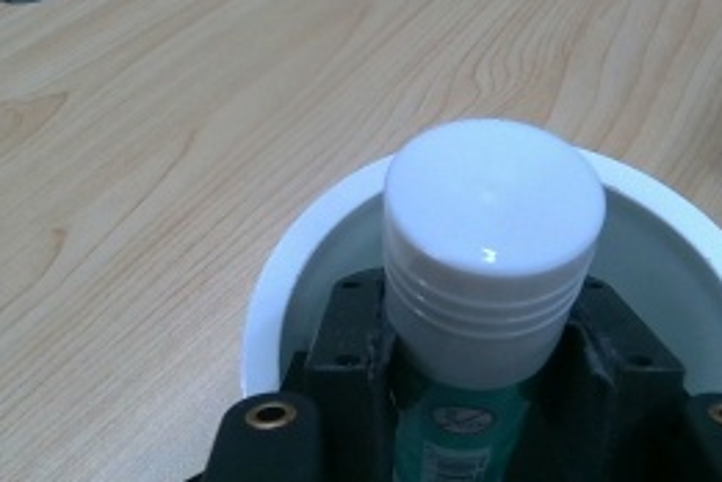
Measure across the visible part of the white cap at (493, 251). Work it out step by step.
Physical size ≈ 3.5 cm
Endpoints: (493, 120), (493, 386)
Apparent size = 386 - 120 = 266 px
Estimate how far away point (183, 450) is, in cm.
17.8
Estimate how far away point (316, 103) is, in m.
0.26
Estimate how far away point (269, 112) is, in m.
0.26
